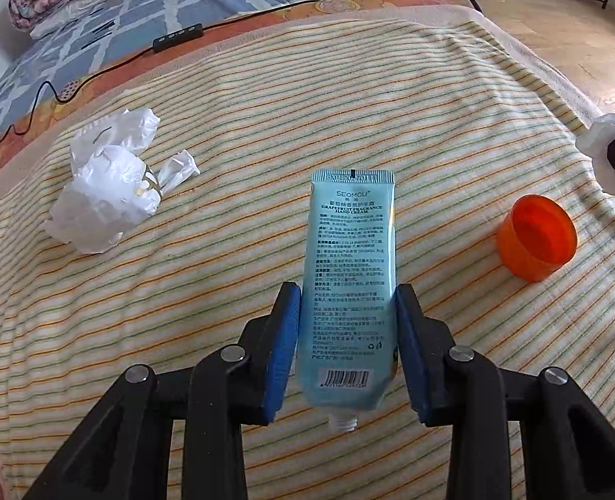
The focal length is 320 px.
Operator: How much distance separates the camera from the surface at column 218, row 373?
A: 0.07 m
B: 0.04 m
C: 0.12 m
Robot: A
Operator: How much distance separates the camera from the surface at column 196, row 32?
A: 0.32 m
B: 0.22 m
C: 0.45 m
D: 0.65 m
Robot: A
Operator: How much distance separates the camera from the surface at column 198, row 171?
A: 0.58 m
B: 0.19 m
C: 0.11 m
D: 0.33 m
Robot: B
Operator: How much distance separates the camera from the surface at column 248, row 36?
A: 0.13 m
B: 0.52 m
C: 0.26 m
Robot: C
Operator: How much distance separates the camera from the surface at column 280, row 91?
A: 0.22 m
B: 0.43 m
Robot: A
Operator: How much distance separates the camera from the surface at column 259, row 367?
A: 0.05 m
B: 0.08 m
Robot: B
